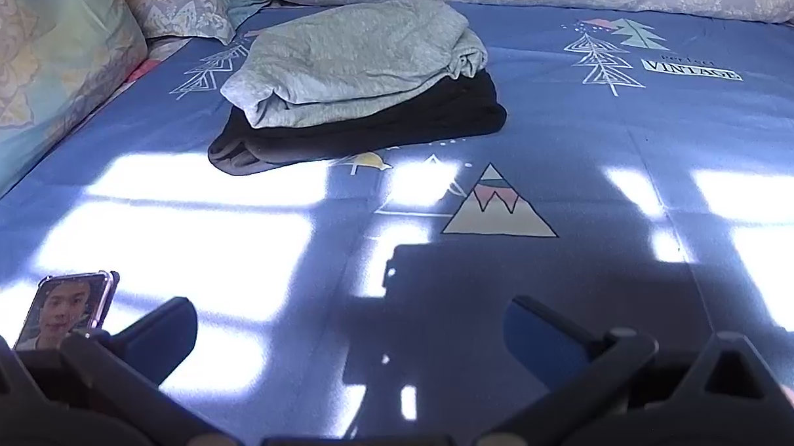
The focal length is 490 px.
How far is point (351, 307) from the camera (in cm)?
32.4
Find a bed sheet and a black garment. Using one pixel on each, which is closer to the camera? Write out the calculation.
Bed sheet: at (673, 179), depth ≈ 38.9 cm
Black garment: at (455, 108), depth ≈ 49.1 cm
Comparison: 38.9 < 49.1
Answer: bed sheet
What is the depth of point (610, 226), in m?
0.352
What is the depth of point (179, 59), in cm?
81.0
